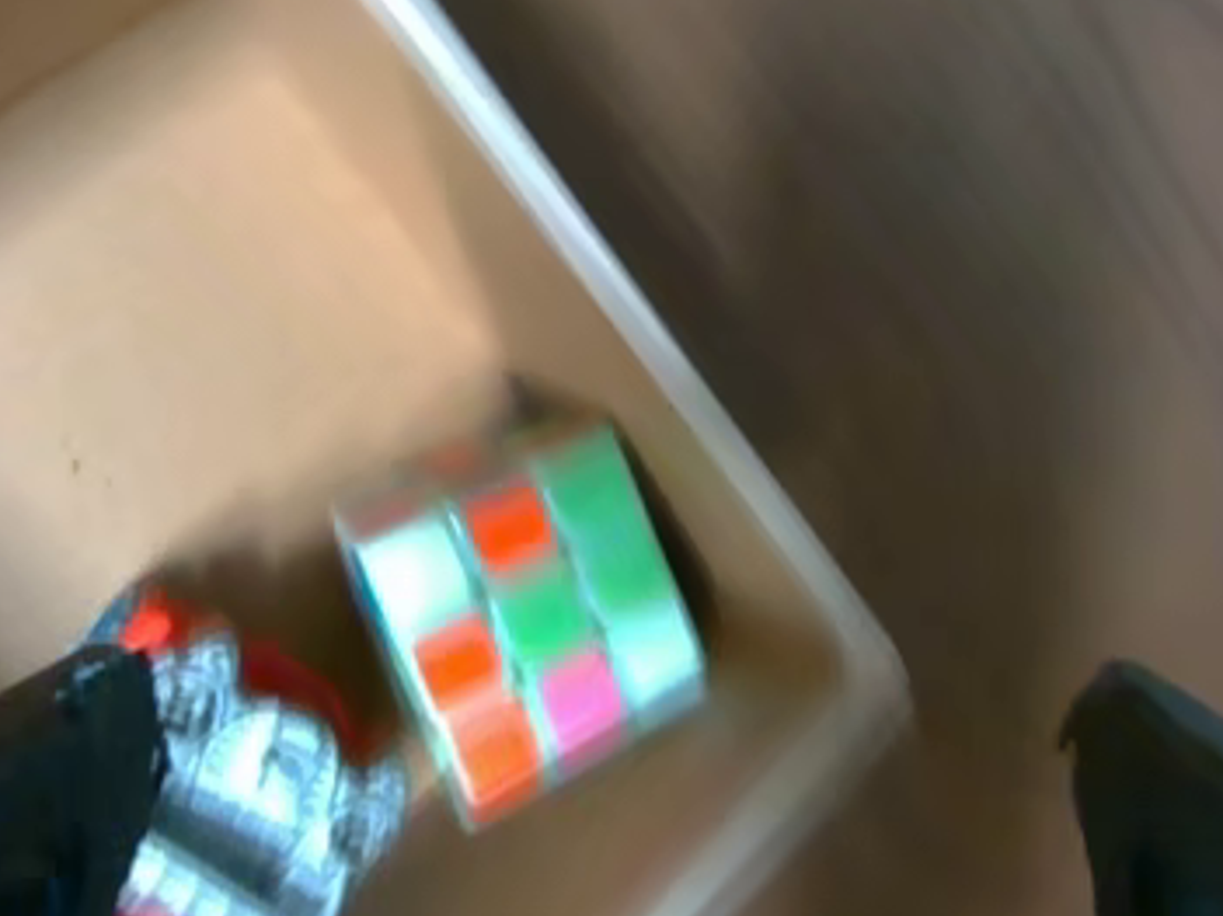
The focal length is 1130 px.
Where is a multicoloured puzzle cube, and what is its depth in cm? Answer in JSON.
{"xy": [510, 562], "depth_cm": 21.8}
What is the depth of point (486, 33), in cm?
27.7
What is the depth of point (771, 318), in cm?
30.7
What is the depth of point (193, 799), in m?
0.20
